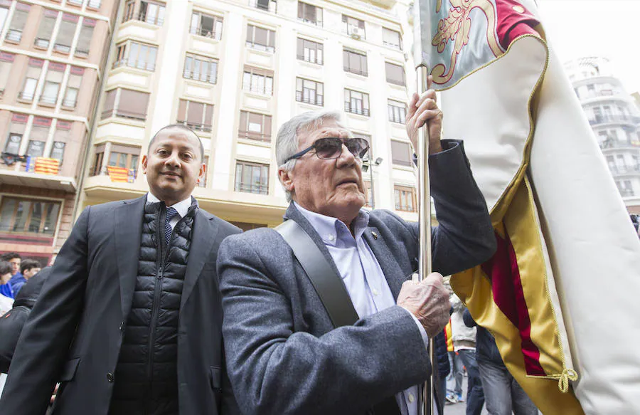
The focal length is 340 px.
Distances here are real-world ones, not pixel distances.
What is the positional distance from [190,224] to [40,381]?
40.3 inches

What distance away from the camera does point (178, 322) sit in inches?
70.5

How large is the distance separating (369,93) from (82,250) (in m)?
19.2

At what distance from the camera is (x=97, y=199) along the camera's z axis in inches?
580

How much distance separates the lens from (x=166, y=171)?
2100 mm

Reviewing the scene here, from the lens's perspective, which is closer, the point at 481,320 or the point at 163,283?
the point at 481,320

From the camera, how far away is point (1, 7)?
15383 millimetres

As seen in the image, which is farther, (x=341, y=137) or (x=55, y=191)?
(x=55, y=191)

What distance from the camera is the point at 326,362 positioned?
0.99 meters

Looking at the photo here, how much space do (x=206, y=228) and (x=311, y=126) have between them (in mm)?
952

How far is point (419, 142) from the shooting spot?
1.44 metres

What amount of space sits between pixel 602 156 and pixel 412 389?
1.10 metres

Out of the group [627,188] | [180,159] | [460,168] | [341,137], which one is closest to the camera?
[460,168]

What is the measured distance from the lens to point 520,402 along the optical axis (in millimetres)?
3191

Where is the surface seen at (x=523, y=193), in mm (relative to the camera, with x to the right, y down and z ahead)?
(854, -60, 1432)

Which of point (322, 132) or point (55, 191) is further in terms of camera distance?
point (55, 191)

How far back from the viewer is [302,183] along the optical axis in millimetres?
1722

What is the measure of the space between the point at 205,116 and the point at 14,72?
321 inches

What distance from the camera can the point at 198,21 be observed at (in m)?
17.2

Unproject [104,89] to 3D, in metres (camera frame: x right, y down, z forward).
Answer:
(-9.98, -5.48, 15.85)

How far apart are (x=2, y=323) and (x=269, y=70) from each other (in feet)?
56.9

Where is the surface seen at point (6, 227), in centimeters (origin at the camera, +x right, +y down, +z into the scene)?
(-1260, 80, 1373)

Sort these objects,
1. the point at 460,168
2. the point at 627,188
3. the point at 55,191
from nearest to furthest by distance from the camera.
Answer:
the point at 460,168, the point at 55,191, the point at 627,188
